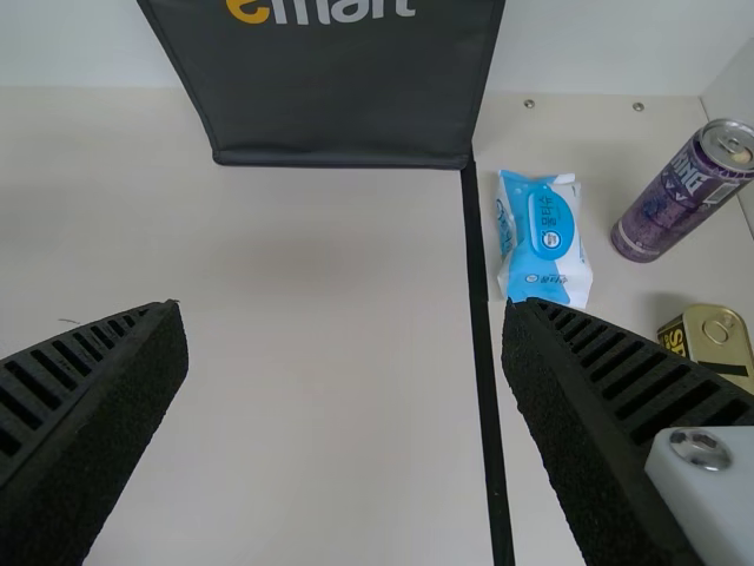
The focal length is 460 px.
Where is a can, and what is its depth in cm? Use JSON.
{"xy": [713, 165], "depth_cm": 36.3}
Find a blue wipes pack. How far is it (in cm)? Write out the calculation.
Location: (546, 264)
Endpoints: (501, 241), (580, 238)
Apparent span = √((580 − 501)² + (241 − 238)²) = 79 px
Real span ≈ 7.7 cm
Depth = focal length × real span ÷ apparent span = 460 × 7.7 ÷ 79 = 44.8 cm
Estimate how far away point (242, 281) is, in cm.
47.6
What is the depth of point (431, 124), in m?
0.490
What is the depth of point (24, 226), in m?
0.499
